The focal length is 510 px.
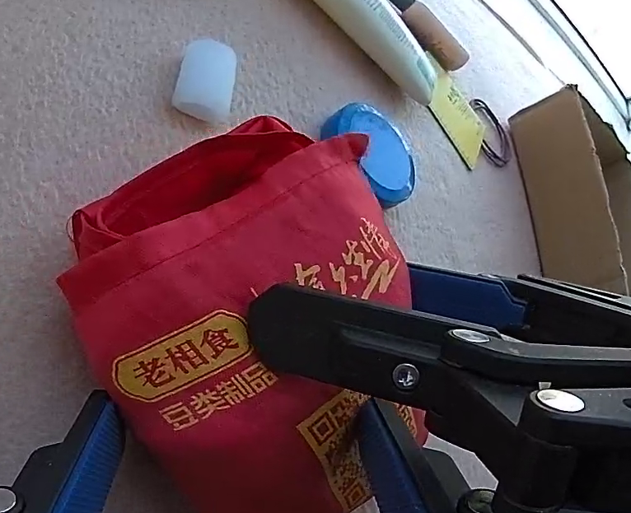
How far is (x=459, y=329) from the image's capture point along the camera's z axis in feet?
0.299

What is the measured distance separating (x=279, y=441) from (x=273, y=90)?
5.90 inches

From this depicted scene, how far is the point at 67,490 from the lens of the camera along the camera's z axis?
73 mm

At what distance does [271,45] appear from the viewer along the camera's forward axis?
216 mm

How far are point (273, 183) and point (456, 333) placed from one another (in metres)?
0.062

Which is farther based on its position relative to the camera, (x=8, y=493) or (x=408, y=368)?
(x=408, y=368)

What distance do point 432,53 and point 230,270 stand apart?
0.906ft

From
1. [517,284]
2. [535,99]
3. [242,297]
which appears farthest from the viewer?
[535,99]

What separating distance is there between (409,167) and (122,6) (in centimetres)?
14.4

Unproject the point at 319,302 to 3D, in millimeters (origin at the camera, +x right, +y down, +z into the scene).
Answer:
(1, 9, 104)

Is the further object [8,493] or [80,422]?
[80,422]

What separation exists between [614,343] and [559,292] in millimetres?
27

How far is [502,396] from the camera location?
0.076m

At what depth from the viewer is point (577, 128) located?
325mm

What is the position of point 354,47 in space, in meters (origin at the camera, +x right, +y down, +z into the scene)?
(0.024, -0.114, 0.261)

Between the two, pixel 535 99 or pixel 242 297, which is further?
pixel 535 99

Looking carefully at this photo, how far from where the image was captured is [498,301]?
0.511 feet

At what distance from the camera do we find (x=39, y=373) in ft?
0.379

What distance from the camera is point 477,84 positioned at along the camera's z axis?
0.366 meters

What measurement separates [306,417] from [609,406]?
0.226 feet

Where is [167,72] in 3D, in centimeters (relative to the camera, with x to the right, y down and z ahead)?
(-5.3, -6.9, 17.3)

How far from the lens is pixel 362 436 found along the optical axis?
112mm

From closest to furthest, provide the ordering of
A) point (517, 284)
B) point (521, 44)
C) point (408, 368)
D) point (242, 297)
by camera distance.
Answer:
1. point (408, 368)
2. point (242, 297)
3. point (517, 284)
4. point (521, 44)
